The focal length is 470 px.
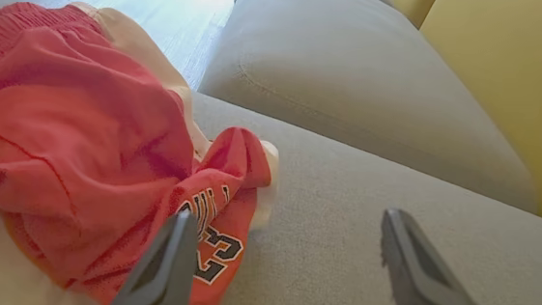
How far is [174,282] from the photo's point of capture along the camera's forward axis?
0.086 metres

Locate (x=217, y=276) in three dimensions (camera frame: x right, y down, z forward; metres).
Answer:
(-0.026, 0.063, 0.236)

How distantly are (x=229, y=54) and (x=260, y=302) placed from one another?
1.817ft

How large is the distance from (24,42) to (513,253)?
0.419 metres

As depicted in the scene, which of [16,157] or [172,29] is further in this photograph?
[172,29]

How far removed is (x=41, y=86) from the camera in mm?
224

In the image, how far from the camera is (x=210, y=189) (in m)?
0.244

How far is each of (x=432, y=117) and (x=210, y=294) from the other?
0.619 meters

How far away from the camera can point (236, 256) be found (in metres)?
0.250

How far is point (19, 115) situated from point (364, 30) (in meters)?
0.971

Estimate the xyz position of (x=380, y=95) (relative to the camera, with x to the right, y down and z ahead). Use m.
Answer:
(0.171, -0.089, 0.738)

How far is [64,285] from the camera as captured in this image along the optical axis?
0.683 ft

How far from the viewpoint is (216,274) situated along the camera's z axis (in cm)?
23.7

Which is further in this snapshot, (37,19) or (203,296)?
(37,19)

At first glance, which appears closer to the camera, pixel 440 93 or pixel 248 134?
pixel 248 134

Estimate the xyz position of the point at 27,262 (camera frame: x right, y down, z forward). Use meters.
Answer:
(-0.107, 0.048, 0.207)

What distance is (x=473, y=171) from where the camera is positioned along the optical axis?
0.734 metres

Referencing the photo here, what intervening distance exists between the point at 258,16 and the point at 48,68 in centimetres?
71.9

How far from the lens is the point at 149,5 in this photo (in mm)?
1823

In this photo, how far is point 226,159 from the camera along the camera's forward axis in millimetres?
288

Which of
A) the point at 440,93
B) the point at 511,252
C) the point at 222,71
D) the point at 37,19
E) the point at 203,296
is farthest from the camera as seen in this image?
the point at 440,93

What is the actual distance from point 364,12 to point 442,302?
127.1 cm

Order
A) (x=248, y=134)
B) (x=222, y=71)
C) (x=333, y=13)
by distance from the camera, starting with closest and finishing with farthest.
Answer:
(x=248, y=134) < (x=222, y=71) < (x=333, y=13)
